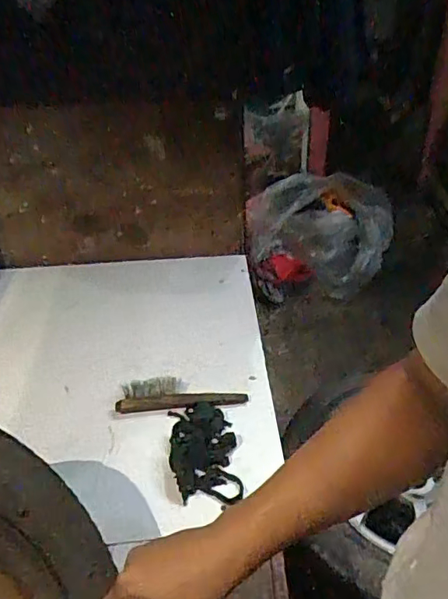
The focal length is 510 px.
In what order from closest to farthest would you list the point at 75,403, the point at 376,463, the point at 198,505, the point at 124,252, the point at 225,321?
the point at 376,463 → the point at 198,505 → the point at 75,403 → the point at 225,321 → the point at 124,252

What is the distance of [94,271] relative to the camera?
110.2cm

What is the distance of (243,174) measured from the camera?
3.313 feet

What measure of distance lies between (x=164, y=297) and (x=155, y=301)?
1.9 cm

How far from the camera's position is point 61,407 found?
2.740 feet

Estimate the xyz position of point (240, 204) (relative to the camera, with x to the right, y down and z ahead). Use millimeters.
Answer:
(36, -205, 1096)

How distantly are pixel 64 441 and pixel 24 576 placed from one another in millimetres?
319

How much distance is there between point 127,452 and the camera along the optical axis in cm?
79.2

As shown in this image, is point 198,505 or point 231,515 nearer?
point 231,515

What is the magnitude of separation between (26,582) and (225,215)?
799 mm

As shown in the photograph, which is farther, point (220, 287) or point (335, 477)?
point (220, 287)

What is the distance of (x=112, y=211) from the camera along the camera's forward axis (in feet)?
3.33

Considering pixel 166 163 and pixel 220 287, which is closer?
pixel 166 163

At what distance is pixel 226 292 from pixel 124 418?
1.090 ft

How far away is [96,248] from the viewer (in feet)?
3.63

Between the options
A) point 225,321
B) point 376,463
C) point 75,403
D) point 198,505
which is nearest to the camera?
point 376,463

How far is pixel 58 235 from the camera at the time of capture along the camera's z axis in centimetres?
104.7

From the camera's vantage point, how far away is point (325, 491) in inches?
15.91

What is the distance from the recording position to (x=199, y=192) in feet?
3.31

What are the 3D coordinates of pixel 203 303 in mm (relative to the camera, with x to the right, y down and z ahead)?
(-41, 7, 1018)

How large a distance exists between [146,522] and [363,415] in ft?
1.33

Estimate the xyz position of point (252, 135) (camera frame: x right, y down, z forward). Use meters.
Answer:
(0.050, -0.293, 0.903)

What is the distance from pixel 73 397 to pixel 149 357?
16.0 cm
